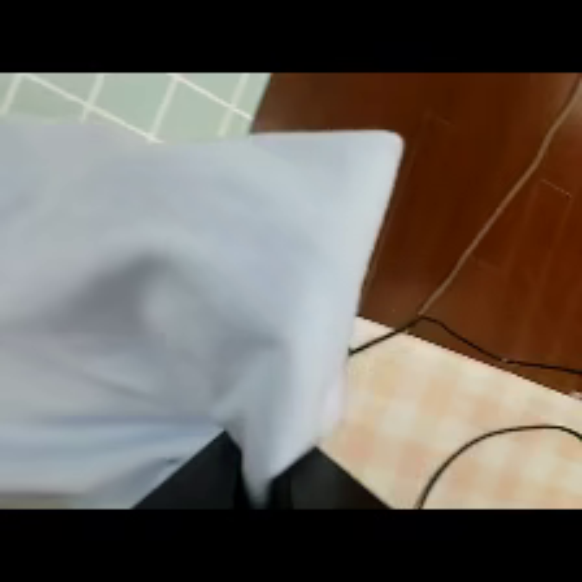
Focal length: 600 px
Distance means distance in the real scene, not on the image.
the spot at pixel 536,305 ↔ the spot at pixel 448,133 distance: 0.51 meters
range the spot at pixel 445,94 to the spot at pixel 578,242: 0.56 meters
the spot at pixel 331,102 to the spot at pixel 481,271 straight line: 0.57 meters
which farther the spot at pixel 331,102 vs the spot at pixel 578,242: The spot at pixel 578,242
lens-to-spot at pixel 445,94 distance: 1.44 meters
viewer distance to the spot at pixel 523,196: 1.54 meters
the spot at pixel 536,305 camera depth: 1.57 meters
